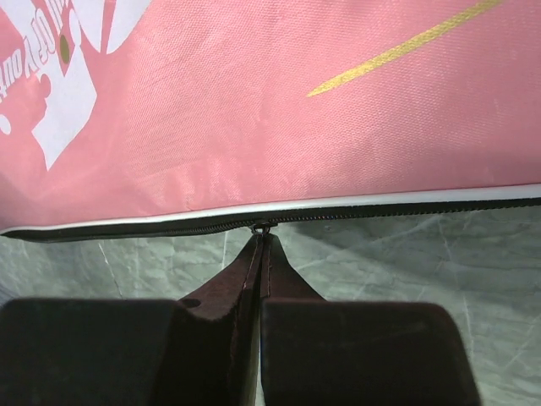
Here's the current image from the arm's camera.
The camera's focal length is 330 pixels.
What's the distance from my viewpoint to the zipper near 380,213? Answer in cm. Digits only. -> 11.0
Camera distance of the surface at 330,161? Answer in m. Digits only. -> 0.109
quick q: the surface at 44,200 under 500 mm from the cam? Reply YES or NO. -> YES
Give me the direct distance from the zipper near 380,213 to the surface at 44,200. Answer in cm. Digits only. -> 20.9
